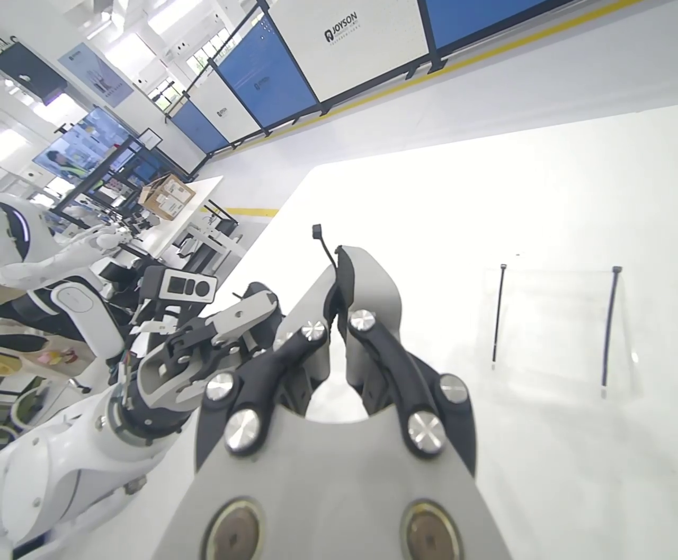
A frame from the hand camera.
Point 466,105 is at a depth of 1483 mm.
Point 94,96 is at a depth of 2920 mm.
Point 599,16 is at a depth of 1326 mm.
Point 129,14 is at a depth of 3297 mm.
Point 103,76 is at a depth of 2941 mm.
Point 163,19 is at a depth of 3483 mm.
